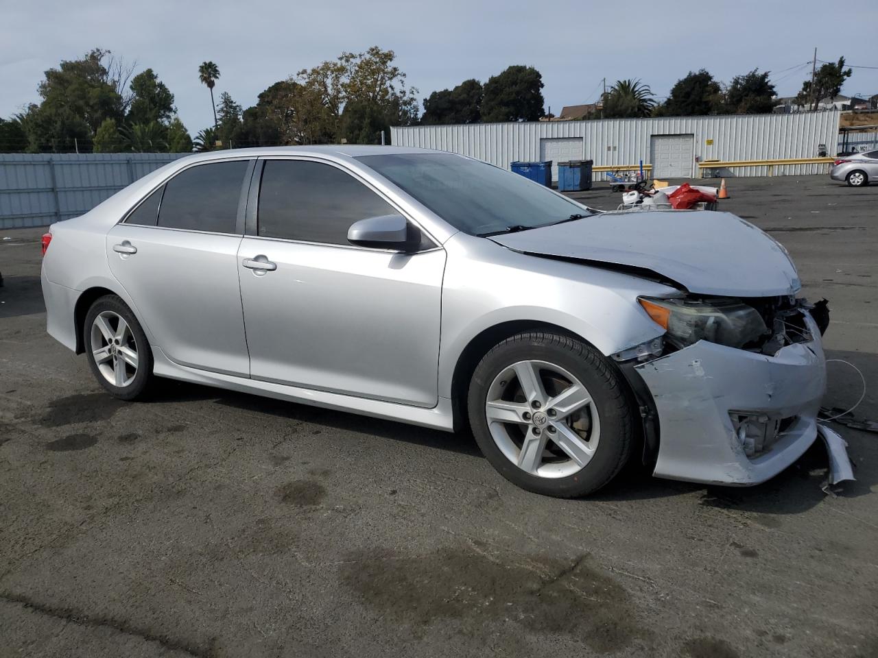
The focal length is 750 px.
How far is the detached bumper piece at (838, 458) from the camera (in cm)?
334.9
